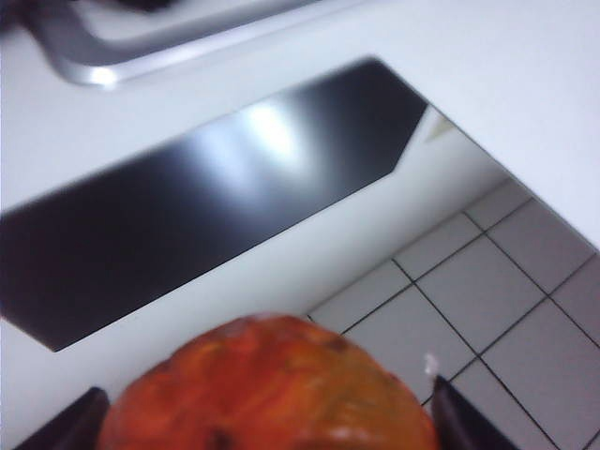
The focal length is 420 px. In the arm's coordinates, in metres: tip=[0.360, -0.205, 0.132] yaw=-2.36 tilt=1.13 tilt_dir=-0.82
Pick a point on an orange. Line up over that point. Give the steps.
Orange: pixel (267, 388)
Going straight down, the gripper lands at: (266, 396)
Offset right in the image ≈ 0.001 m
Offset up in the image ≈ -0.005 m
Image right, in the arm's axes = (cos(yaw), sin(yaw)) = (cos(-2.36), sin(-2.36)) = (-0.710, -0.704)
Image up, in the arm's axes = (-sin(yaw), cos(yaw)) = (0.704, -0.710)
Move = offset right × image right + offset up × image up = 0.001 × (-0.710, -0.704) + (-0.005) × (0.704, -0.710) = (-0.004, 0.003) m
Goal = tip + move = (0.360, -0.205) + (-0.004, 0.003) = (0.356, -0.202) m
Length of the move = √((-0.004)² + 0.003²) = 0.005 m
Already lined up (within 0.02 m)? 0.005 < 0.02, so yes
